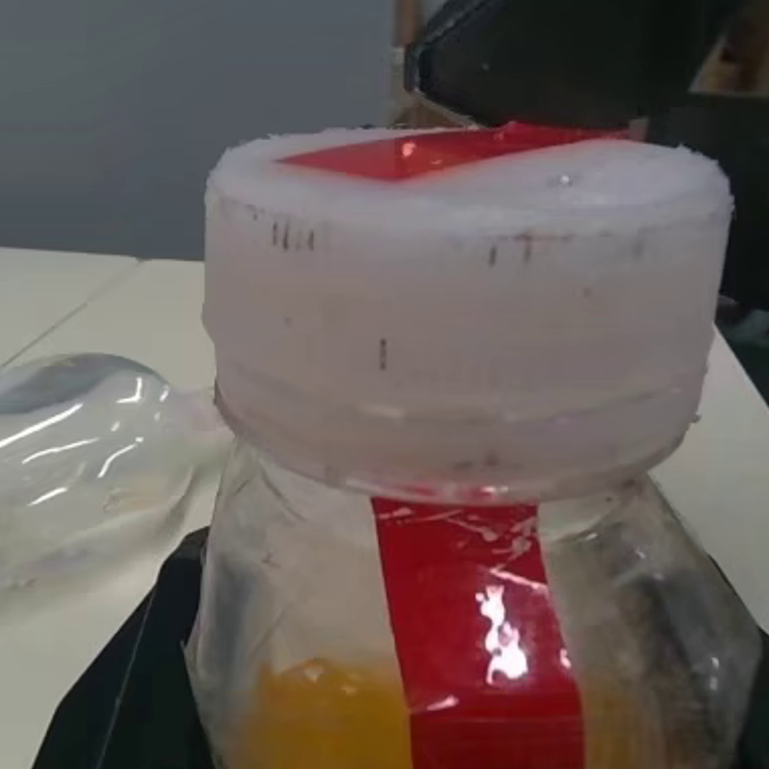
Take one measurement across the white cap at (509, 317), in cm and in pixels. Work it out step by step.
Physical size: about 3.8 cm
Edges: (204, 304), (712, 327)
Apparent size = sqrt((712 - 204)^2 + (327 - 304)^2) = 509 px
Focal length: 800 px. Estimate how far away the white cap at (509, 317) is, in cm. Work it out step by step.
Distance from the camera = focal length * physical size / apparent size = 800 * 3.8 / 509 = 6.0 cm
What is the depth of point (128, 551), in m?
0.269
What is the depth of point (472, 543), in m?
0.060
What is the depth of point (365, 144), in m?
0.065
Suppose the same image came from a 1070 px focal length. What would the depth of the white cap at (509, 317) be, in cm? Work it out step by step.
Distance from the camera = focal length * physical size / apparent size = 1070 * 3.8 / 509 = 8.0 cm
